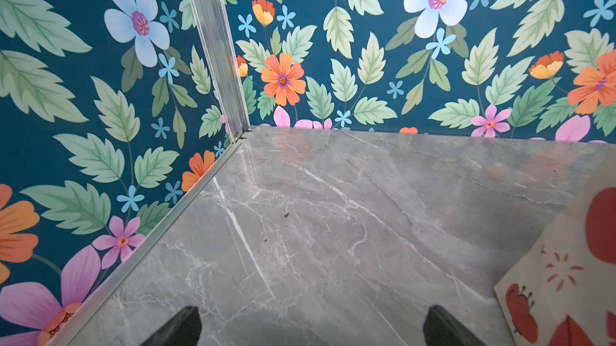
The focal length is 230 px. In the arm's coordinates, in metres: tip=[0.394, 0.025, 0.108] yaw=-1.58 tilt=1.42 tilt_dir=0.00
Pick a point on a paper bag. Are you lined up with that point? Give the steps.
Paper bag: pixel (577, 294)
Spot straight below the gripper: below the picture
Error right in the picture: about 0.133 m
Error up in the picture: about 0.016 m
Picture right, in the arm's axes = (cos(yaw), sin(yaw)) = (cos(-1.58), sin(-1.58)) = (-0.009, -1.000)
Picture up, in the arm's axes = (-sin(yaw), cos(yaw)) = (1.000, -0.009)
Move = error right * picture right + error up * picture up = 0.133 * (-0.009, -1.000) + 0.016 * (1.000, -0.009) = (0.015, -0.133) m
Target = tip + move = (0.394, 0.025) + (0.015, -0.133) = (0.409, -0.108) m
Length of the move = sqrt(0.015^2 + (-0.133)^2) = 0.134 m
Lined up (within 0.02 m)? 0.134 >= 0.02, so no
